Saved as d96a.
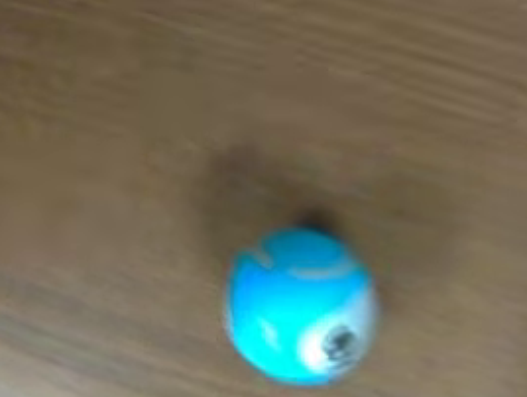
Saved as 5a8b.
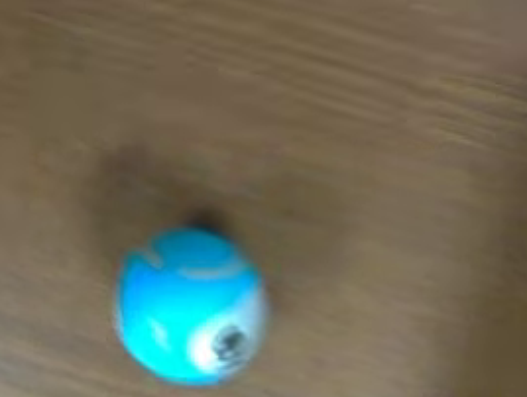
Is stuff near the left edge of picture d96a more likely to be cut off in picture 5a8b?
yes
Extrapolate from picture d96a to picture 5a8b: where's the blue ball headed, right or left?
left
